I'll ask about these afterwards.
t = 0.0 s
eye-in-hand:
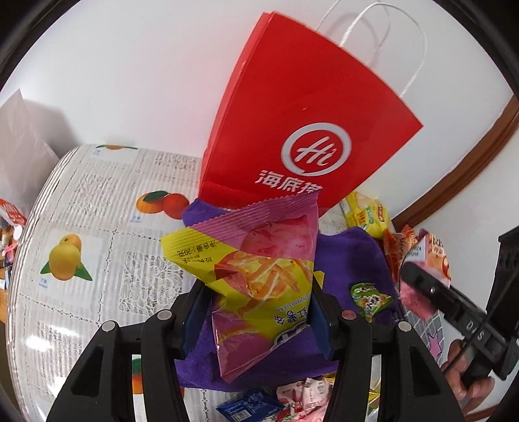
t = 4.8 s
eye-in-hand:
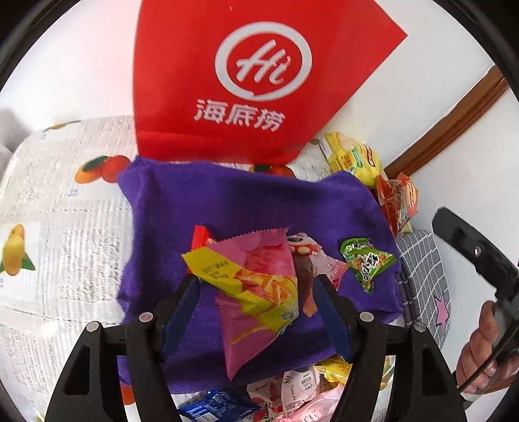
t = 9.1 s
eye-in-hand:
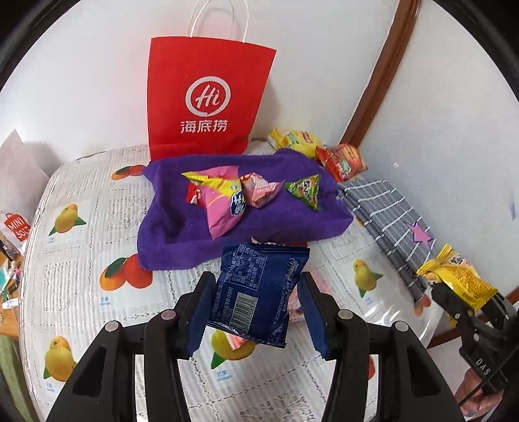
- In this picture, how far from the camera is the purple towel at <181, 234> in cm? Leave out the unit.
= 28.2
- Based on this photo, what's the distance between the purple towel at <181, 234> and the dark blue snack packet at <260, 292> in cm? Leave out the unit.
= 21.0
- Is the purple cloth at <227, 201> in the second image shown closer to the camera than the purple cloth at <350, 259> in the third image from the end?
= Yes.
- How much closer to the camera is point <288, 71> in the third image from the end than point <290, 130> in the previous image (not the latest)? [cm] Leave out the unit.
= 8.7
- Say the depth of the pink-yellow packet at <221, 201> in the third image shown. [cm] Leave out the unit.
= 25.7
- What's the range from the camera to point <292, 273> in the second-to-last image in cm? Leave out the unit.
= 14.3
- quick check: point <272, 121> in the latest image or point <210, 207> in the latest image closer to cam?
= point <210, 207> in the latest image
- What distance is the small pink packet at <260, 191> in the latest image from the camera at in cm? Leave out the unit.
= 30.5
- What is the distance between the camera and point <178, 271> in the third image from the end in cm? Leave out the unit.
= 23.1
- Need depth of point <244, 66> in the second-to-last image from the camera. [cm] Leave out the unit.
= 12.9
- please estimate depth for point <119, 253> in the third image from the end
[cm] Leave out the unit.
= 20.7
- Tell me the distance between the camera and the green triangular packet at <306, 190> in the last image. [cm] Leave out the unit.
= 36.9
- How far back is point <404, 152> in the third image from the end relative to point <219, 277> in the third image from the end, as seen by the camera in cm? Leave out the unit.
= 26.3
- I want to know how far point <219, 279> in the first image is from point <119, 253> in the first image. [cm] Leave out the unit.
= 19.2
